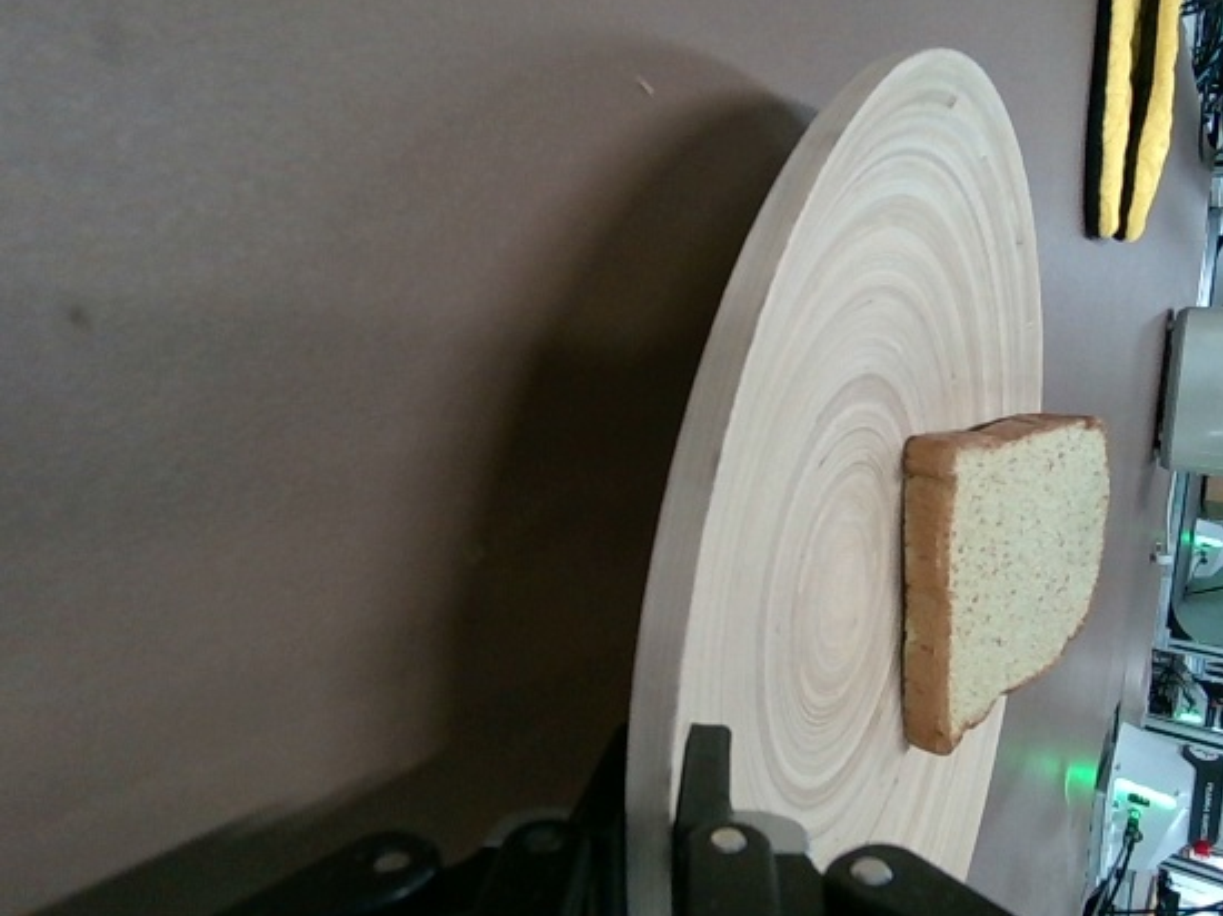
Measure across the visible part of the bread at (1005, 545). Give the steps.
Physical size ~ 10.4 cm
Edges: (1005, 419), (1005, 692)
Size in the image = 692 - 419 = 273 px
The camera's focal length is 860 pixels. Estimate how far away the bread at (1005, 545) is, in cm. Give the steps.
Distance = focal length * physical size / size in the image = 860 * 10.4 / 273 = 32.8 cm
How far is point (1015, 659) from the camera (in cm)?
33.1
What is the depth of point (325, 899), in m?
0.10
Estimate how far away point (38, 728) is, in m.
0.10
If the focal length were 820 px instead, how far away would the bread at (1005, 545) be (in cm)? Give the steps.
Distance = focal length * physical size / size in the image = 820 * 10.4 / 273 = 31.2 cm
